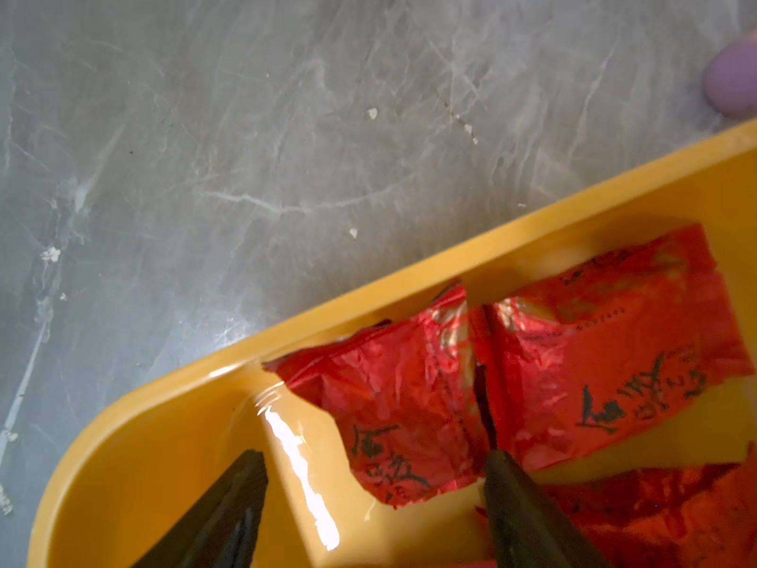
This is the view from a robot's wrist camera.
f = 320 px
* **nearer to end effector the red tea bag near [660, 517] vs the red sachet near [389, 379]:** The red sachet.
